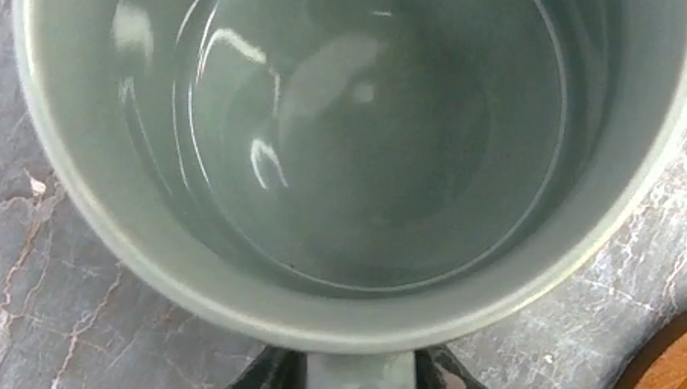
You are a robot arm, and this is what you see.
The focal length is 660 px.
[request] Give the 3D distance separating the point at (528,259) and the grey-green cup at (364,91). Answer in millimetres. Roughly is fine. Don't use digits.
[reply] Seventy-six millimetres.
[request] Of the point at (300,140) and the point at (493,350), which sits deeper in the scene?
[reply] The point at (493,350).
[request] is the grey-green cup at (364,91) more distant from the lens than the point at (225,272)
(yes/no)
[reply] Yes.
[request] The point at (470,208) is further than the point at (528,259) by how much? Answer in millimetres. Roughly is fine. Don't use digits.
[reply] Fifty-nine millimetres.
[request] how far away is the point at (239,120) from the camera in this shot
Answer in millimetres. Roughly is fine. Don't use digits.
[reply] One hundred fifty-two millimetres.
